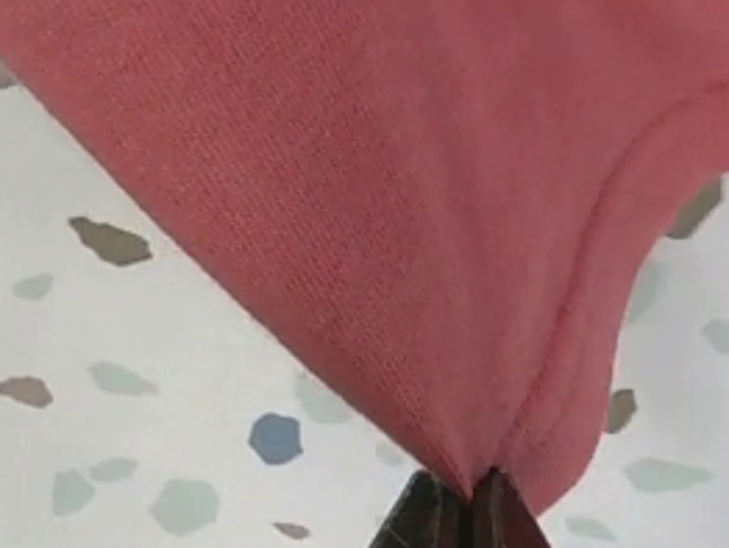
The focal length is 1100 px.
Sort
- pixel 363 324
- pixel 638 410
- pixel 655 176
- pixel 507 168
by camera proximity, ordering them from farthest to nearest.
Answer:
1. pixel 638 410
2. pixel 655 176
3. pixel 507 168
4. pixel 363 324

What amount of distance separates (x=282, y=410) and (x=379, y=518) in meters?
0.042

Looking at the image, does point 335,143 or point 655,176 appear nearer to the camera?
point 335,143

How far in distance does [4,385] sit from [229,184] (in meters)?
0.120

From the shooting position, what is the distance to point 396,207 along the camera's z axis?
14.2 centimetres

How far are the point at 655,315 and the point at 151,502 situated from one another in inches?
4.84

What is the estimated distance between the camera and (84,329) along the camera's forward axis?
0.226 m

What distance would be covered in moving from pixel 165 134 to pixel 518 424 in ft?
0.210

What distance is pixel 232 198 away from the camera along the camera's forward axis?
135mm

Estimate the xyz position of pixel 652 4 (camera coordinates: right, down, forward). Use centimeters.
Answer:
(4.7, -4.4, 17.8)

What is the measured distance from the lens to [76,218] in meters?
0.209

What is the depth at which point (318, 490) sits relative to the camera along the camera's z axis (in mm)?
254

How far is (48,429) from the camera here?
0.795 ft

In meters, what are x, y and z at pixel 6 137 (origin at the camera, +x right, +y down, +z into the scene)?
(-0.062, -0.023, 0.199)

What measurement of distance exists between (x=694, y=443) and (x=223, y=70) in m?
0.155

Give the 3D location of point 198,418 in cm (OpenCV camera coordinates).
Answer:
(-3.5, 3.2, 24.0)

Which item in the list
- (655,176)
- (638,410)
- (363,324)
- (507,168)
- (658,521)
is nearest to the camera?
(363,324)

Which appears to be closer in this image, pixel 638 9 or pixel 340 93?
pixel 340 93

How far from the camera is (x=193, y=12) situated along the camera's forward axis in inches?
5.40

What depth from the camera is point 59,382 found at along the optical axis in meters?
0.234

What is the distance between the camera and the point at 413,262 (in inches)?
5.62

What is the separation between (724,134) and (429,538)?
0.369 ft
